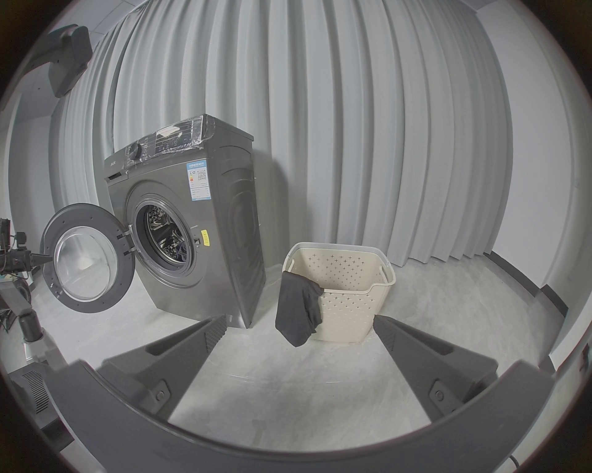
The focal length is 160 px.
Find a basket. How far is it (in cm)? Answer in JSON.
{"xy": [356, 276], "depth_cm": 72.2}
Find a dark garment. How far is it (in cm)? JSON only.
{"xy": [299, 311], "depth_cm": 46.9}
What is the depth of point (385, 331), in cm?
8.4
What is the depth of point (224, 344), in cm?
59.3
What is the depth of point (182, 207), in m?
0.437
